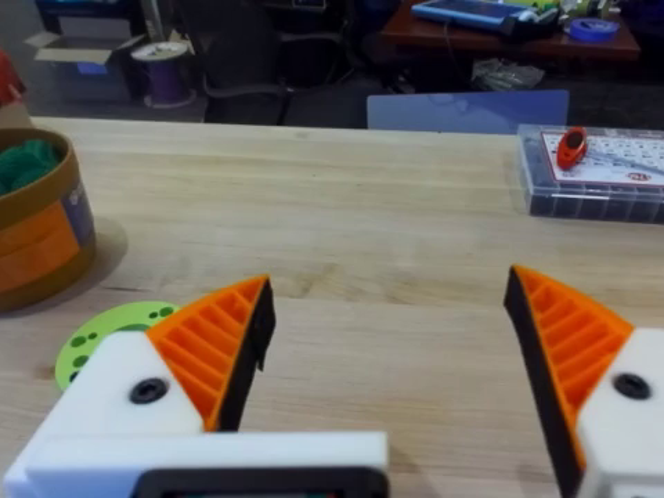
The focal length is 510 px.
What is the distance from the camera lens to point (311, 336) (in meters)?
0.38

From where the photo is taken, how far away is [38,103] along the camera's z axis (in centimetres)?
270.6

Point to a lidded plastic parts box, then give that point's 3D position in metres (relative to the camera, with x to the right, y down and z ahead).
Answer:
[625,170], at (0.283, -0.076, 0.462)

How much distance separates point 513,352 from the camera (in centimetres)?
35.5

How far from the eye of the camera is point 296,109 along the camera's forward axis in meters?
1.53

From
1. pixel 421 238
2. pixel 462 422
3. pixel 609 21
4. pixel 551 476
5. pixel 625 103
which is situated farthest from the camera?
pixel 625 103

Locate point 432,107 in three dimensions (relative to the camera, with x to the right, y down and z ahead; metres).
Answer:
(0.286, -0.405, 1.417)

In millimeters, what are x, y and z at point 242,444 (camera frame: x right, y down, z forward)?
(-17, 38, 100)

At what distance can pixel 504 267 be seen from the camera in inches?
16.63

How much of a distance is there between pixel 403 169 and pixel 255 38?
127.0 centimetres

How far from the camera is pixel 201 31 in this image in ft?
4.80

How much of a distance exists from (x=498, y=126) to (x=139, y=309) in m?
1.27

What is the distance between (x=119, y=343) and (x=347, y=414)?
0.701 feet

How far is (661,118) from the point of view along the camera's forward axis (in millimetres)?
2333

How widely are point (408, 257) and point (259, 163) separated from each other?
22.4 centimetres

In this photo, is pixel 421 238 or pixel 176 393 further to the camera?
pixel 421 238

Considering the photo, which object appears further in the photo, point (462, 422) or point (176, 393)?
point (462, 422)

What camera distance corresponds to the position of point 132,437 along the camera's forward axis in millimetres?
108
